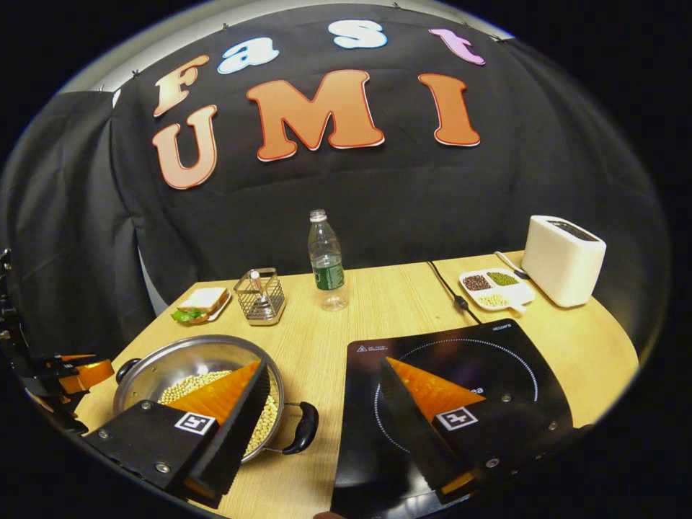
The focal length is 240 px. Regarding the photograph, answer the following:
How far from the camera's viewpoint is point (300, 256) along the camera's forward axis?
2.188 feet

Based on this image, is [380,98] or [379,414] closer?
[379,414]

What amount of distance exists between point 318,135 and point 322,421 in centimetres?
66.7

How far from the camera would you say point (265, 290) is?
1.348 feet

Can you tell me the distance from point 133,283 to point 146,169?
502 millimetres

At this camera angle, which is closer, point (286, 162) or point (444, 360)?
point (444, 360)

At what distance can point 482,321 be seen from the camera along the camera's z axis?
0.352 metres

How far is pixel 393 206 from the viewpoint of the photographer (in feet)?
1.986

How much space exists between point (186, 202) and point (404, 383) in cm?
75.4

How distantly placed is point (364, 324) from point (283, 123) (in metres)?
0.590

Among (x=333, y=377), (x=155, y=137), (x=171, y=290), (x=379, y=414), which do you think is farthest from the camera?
(x=171, y=290)

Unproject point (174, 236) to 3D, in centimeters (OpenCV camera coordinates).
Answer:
(-57.0, -9.1, 61.0)

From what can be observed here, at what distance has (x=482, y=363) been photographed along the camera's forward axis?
0.745 ft

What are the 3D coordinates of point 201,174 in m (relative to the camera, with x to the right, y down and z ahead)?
(-0.419, -0.294, 0.540)

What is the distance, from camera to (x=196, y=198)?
57.2cm

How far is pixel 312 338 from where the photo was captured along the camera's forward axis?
38.4 cm

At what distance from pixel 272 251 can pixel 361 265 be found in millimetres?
268

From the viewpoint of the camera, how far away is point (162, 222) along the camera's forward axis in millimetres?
573

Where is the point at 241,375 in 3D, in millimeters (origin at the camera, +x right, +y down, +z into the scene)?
(-63, 83, 115)

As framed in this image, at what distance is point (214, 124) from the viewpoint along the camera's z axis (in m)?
0.478

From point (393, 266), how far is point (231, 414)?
56.9cm

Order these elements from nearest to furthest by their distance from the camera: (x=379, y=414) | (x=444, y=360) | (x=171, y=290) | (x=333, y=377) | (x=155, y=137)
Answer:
(x=379, y=414) → (x=444, y=360) → (x=333, y=377) → (x=155, y=137) → (x=171, y=290)

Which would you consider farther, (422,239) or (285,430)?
(422,239)
